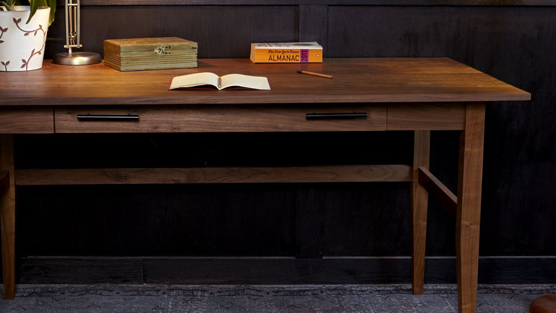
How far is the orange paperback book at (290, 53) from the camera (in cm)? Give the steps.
Edge pixels: (250, 52), (322, 52)
Physical size across the line of sight ~ 25.1 cm
Size in pixels = 322 - 250 = 72 px
Focal length ~ 720 px
Distance from the camera = focal length * physical size / size in pixels = 720 * 25.1 / 72 = 251.0 cm
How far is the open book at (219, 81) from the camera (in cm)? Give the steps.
Edge pixels: (171, 81), (268, 80)
Physical size across the line of sight ~ 28.3 cm
Size in pixels = sqrt((268 - 171)**2 + (81 - 80)**2) = 97 px
Distance from the camera = focal length * physical size / size in pixels = 720 * 28.3 / 97 = 210.1 cm
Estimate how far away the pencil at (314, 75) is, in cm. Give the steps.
Edge pixels: (297, 71), (333, 77)
Physical size across the line of sight ~ 11.6 cm
Size in pixels = sqrt((333 - 297)**2 + (77 - 71)**2) = 36 px
Distance from the camera = focal length * physical size / size in pixels = 720 * 11.6 / 36 = 232.0 cm
